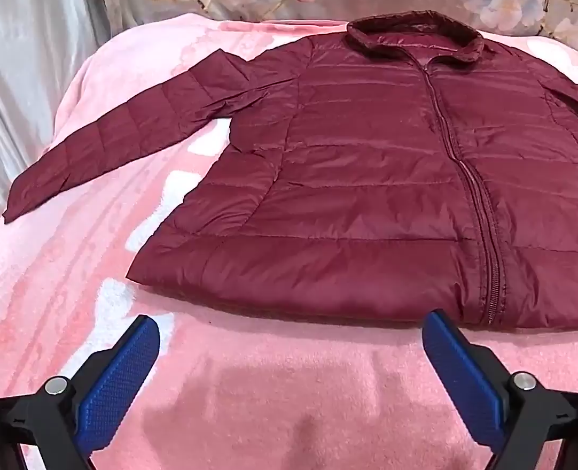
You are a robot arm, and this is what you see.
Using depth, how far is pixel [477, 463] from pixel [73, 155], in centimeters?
56.6 cm

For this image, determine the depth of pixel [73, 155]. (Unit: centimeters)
40.6 cm

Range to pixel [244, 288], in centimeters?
20.6 cm

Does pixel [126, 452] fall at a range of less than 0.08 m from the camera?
no

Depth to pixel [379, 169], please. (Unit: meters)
0.271 m

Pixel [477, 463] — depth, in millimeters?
128 mm

